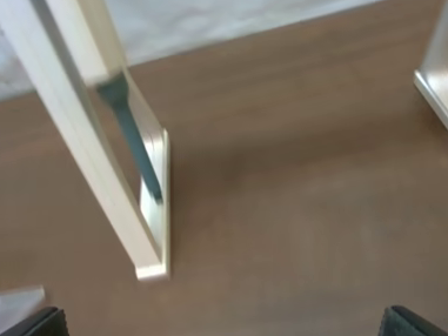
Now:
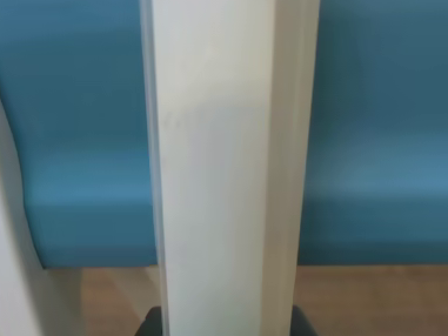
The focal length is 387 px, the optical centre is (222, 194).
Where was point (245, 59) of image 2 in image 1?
out of view
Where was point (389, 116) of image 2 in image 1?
out of view
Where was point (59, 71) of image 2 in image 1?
out of view
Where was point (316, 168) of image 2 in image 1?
out of view
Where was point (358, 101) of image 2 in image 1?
out of view
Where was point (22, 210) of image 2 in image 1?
out of view
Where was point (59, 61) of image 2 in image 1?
out of view
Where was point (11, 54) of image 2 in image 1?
out of view
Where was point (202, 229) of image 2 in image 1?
out of view
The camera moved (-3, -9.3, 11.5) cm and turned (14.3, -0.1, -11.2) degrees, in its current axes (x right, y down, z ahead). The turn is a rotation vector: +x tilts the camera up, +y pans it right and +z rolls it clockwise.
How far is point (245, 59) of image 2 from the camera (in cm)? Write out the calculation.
In image 1: out of view, so can't triangulate
Depth by eye ≈ 5.3 cm
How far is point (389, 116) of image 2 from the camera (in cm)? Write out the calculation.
In image 1: out of view, so can't triangulate
Depth by eye ≈ 7.8 cm
